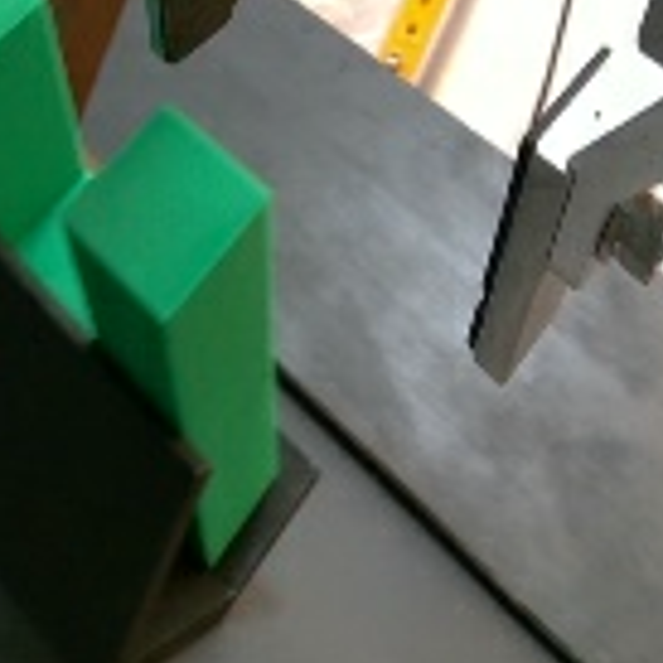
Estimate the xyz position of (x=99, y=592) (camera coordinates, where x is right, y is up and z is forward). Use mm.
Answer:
(-52, -44, 167)

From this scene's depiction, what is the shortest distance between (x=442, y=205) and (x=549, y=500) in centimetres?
15.3

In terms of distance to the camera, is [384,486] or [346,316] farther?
[346,316]

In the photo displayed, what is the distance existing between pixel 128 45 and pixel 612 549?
38.3cm

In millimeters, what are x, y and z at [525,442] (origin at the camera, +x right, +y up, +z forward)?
(100, -43, 401)

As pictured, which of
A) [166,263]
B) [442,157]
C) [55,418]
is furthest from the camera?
[442,157]

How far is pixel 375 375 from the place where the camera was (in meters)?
0.410

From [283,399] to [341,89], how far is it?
0.190 m

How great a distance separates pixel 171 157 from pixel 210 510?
0.077 metres

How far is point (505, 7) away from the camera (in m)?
0.579

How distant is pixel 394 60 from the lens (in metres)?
0.570

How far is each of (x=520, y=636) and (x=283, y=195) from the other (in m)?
0.230

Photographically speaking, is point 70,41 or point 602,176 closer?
point 602,176

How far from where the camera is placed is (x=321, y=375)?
1.336 ft

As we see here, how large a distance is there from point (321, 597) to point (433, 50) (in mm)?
403

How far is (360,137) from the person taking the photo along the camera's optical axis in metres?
0.490

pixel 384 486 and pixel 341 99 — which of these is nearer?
pixel 384 486

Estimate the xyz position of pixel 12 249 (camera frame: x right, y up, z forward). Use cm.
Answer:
(-7.9, 1.5, 18.3)

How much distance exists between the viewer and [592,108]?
0.102 meters

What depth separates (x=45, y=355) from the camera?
17.2 centimetres

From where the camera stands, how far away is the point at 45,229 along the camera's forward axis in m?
0.200

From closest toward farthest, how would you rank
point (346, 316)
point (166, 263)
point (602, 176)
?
point (602, 176)
point (166, 263)
point (346, 316)

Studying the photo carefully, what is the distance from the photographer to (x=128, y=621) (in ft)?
0.540
